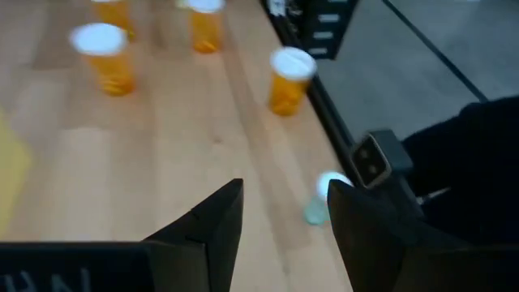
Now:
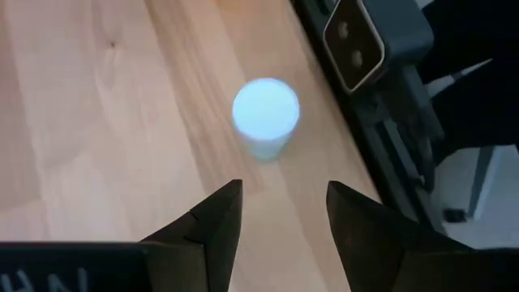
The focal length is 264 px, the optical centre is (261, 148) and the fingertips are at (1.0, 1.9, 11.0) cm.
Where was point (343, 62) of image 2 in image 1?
[363, 171]
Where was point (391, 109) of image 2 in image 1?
[392, 200]
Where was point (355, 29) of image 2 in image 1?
[371, 154]
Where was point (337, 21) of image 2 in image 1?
[361, 149]
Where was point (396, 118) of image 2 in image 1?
[395, 205]
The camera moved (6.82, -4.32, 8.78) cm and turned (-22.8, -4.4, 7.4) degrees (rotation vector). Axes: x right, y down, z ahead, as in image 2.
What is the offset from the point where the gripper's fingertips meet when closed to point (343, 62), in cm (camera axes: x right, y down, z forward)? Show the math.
Match in image 1: (363, 171)
Lens distortion: small
Without the rotation = (363, 171) rotated by (22.8, 4.4, -7.4) degrees = (389, 46)
Disparity in x = 389 − 343 = 46 px
Pixels from centre = 389 − 261 = 128 px
Depth = (focal length × move right − pixels from centre × move ahead) ÷ disparity = (264 × 6.82 − 128 × 8.78) ÷ 46 = (1800.48 − 1123.84) ÷ 46 = 676.64 ÷ 46 = 14.7 cm
Right of the camera = (x − centre x) × depth ÷ focal length = (343 − 261) × 14.7 ÷ 264 = 4.6 cm
Down from the camera = (y − centre y) × depth ÷ focal length = (62 − 148) × 14.7 ÷ 264 = -4.8 cm
Offset = (right, down, depth) − fingertips = (4.6, -4.8, 14.7) − (1.0, 1.9, 11.0) = (3.6, -6.7, 3.7) cm
Is that point where the fingertips would close? no
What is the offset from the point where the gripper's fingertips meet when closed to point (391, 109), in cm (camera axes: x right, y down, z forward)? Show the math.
Match in image 1: (392, 200)
Lens distortion: small
Without the rotation = (392, 200) rotated by (22.8, 4.4, -7.4) degrees = (420, 74)
Disparity in y = 74 − 109 = -35 px
Pixels from centre = 74 − 148 = -74 px
Depth = (focal length × move down − pixels from centre × move ahead) ÷ disparity = (264 × (-4.32) − (-74) × 8.78) ÷ (-35) = (-1140.48 − (-649.72)) ÷ (-35) = -490.76 ÷ (-35) = 14.0 cm
Right of the camera = (x − centre x) × depth ÷ focal length = (391 − 261) × 14.0 ÷ 264 = 6.9 cm
Down from the camera = (y − centre y) × depth ÷ focal length = (109 − 148) × 14.0 ÷ 264 = -2.1 cm
Offset = (right, down, depth) − fingertips = (6.9, -2.1, 14.0) − (1.0, 1.9, 11.0) = (5.9, -4.0, 3.0) cm
Is that point where the fingertips would close? no
